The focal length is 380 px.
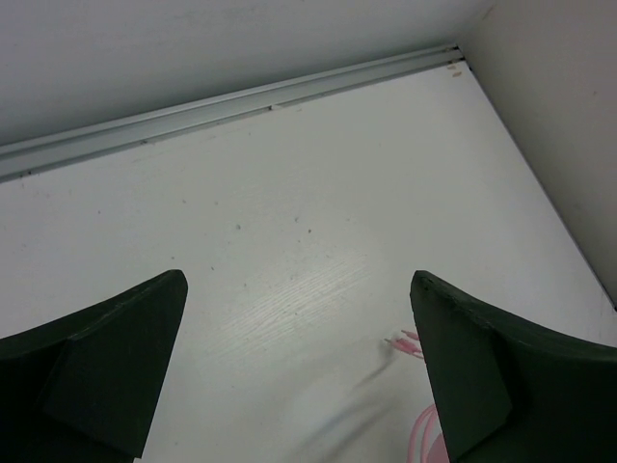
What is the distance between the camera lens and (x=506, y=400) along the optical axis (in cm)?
7.7

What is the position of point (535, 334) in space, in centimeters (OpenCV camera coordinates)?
(5.0, 2.2, 8.2)

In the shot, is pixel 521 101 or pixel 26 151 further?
pixel 521 101

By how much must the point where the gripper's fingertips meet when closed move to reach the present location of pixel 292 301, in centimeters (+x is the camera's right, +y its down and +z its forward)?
(-2.1, 7.6, 38.7)

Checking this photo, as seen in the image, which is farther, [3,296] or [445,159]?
[445,159]

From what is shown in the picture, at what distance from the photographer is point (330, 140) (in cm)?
64.1

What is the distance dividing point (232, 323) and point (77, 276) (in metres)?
0.198

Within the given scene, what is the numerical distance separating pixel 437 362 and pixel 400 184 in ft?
1.878

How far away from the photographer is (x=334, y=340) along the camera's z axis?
21.27 inches

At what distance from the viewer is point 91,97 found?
502mm

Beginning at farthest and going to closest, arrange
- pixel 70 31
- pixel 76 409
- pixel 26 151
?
pixel 26 151, pixel 70 31, pixel 76 409

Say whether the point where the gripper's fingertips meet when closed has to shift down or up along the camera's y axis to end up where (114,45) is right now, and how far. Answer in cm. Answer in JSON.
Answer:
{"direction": "up", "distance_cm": 24.6}

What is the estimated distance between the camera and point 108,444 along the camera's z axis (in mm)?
94

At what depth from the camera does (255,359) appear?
49.7cm

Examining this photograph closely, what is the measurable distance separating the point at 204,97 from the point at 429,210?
42.9cm

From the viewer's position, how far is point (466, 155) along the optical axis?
2.435 ft

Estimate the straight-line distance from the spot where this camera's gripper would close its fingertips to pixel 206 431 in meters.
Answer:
0.395

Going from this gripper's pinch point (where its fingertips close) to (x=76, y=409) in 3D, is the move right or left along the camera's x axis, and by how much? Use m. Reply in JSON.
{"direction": "left", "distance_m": 0.046}

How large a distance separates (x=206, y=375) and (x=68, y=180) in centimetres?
30.7

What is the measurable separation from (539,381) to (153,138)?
57.6cm

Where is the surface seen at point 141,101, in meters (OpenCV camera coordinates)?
(-0.252, -0.200, 0.554)

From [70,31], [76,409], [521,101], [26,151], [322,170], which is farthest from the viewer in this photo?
[521,101]

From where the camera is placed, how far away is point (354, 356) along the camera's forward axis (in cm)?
54.3

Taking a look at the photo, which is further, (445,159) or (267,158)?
(445,159)

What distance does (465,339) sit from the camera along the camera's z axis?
9.7 cm

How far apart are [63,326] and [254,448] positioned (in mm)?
447

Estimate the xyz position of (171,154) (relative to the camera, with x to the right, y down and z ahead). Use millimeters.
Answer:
(-202, -118, 540)
